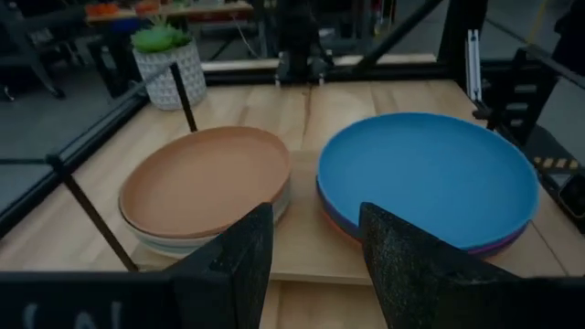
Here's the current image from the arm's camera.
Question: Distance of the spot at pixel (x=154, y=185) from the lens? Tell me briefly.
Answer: The spot at pixel (x=154, y=185) sits about 36.2 cm away.

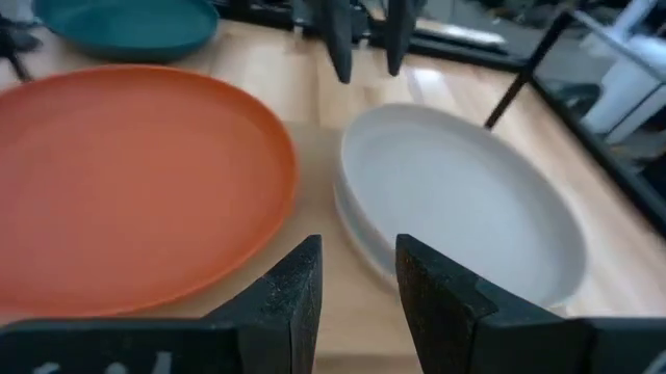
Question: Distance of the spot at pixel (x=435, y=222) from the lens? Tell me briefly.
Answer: The spot at pixel (x=435, y=222) sits about 24.9 cm away.

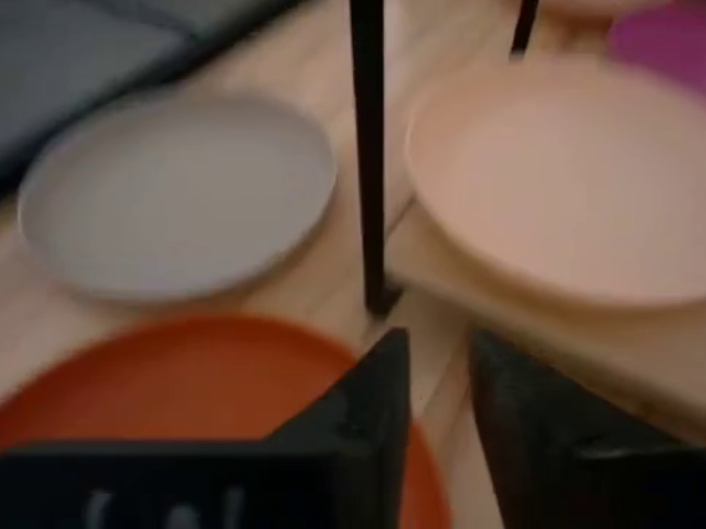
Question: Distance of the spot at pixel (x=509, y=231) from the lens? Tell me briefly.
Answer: The spot at pixel (x=509, y=231) sits about 21.9 cm away.

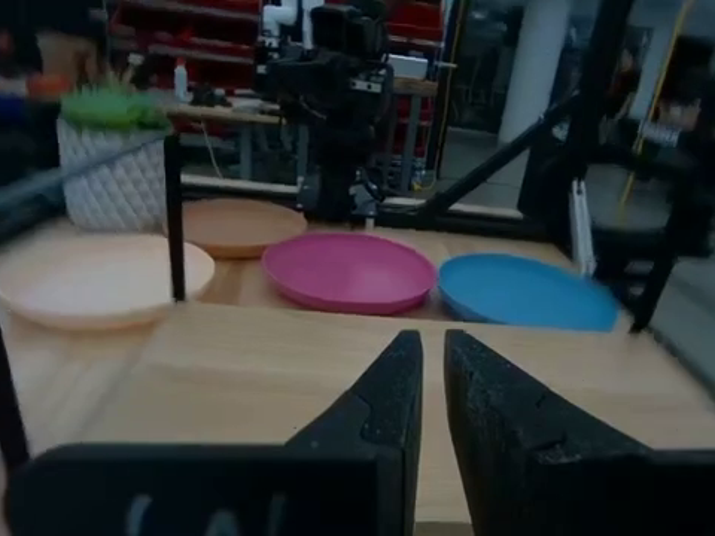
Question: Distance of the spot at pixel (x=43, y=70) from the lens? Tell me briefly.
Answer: The spot at pixel (x=43, y=70) sits about 330.7 cm away.

